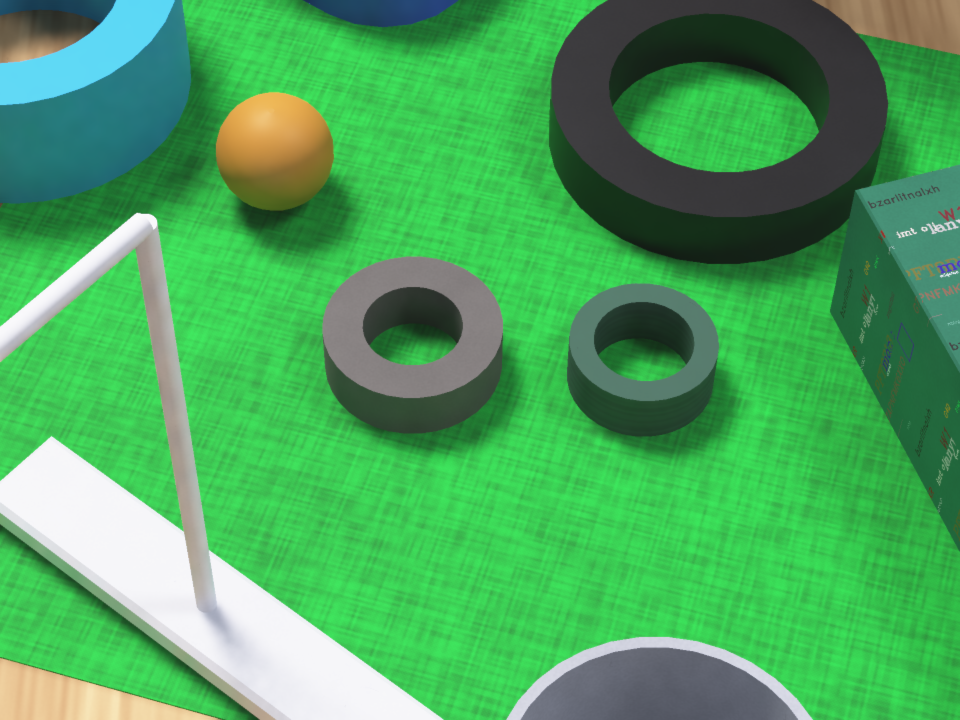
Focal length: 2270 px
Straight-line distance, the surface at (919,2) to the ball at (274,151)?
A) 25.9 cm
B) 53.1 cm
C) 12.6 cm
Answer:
A)
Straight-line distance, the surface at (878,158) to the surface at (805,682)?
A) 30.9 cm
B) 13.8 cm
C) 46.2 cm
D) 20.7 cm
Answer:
D)
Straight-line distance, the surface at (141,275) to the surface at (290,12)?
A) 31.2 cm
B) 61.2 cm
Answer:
A)
